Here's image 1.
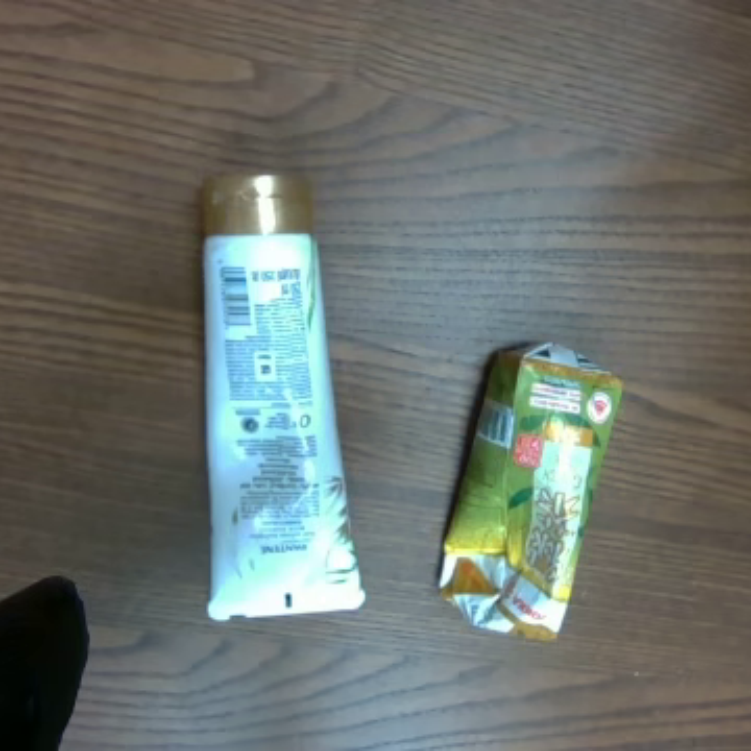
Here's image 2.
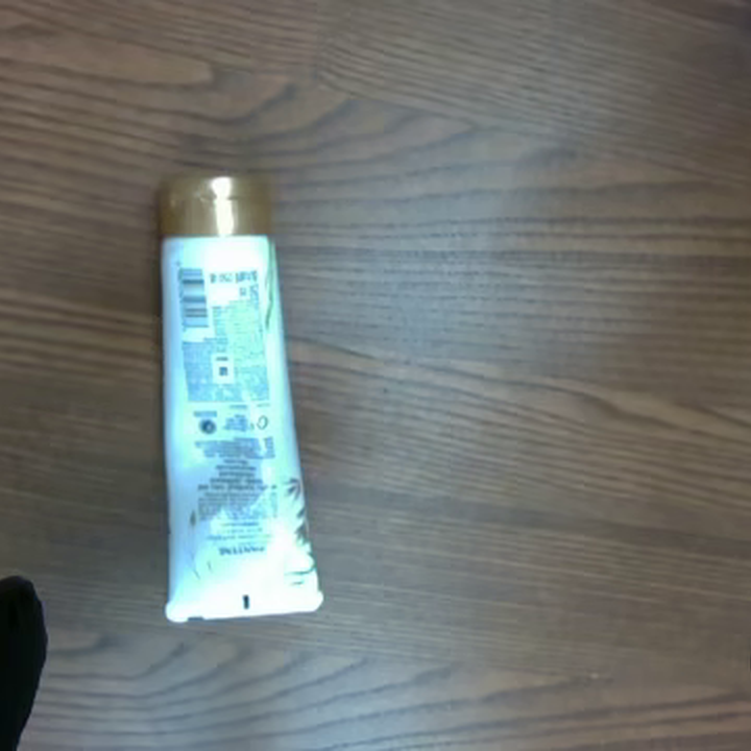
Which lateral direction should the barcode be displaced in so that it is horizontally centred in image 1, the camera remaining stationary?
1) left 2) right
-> 1)
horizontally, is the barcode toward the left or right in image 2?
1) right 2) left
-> 2)
